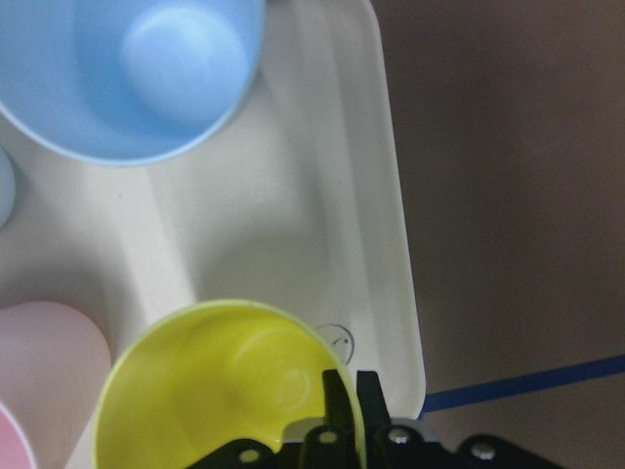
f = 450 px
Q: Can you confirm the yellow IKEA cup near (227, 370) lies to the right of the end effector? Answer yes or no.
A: no
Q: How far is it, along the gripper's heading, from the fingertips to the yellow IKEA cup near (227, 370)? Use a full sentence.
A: Moving straight along its axis, the tool tip reaches the level of the yellow IKEA cup near (227, 370) after 37 millimeters.
